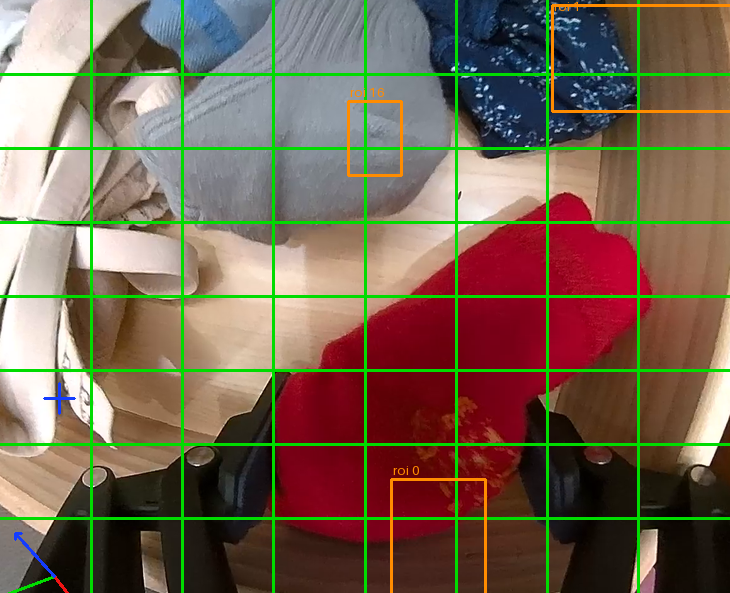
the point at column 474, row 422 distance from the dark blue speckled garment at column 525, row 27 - 0.125 m
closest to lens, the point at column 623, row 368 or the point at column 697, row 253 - the point at column 697, row 253
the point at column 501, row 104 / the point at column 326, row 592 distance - 0.162 m
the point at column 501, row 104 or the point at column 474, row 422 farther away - the point at column 501, row 104
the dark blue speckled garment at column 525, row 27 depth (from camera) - 0.100 m
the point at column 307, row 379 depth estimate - 0.099 m
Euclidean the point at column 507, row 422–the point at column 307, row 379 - 0.051 m
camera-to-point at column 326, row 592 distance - 0.083 m
